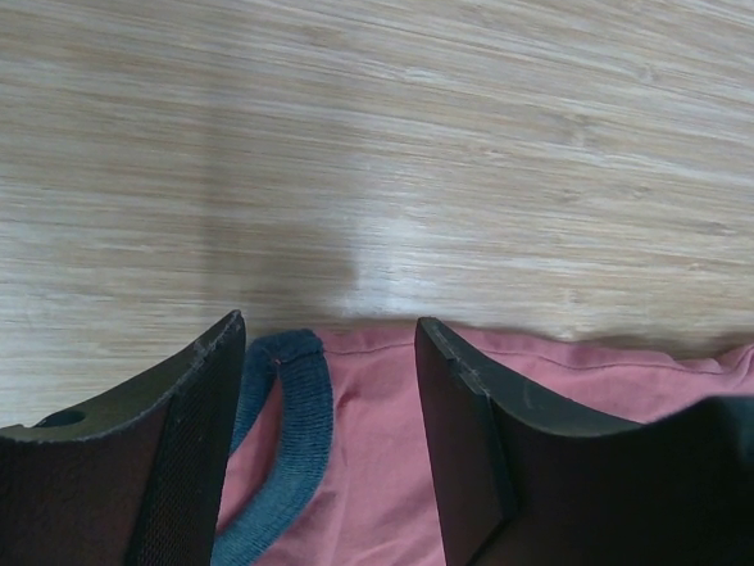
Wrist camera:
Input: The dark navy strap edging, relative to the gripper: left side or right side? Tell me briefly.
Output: Left, I think.
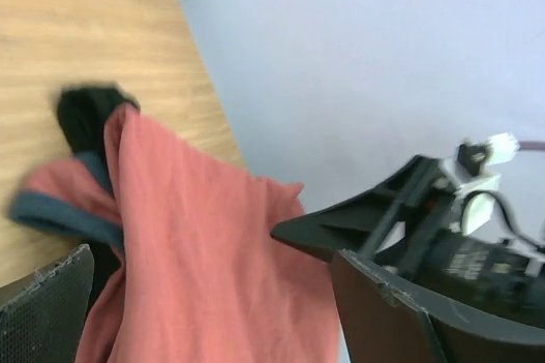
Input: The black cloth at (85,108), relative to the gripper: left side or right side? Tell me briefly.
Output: Left, I think.
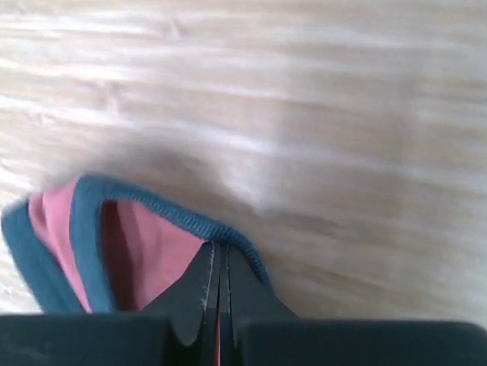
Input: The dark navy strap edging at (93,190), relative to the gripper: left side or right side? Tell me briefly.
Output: Left, I think.
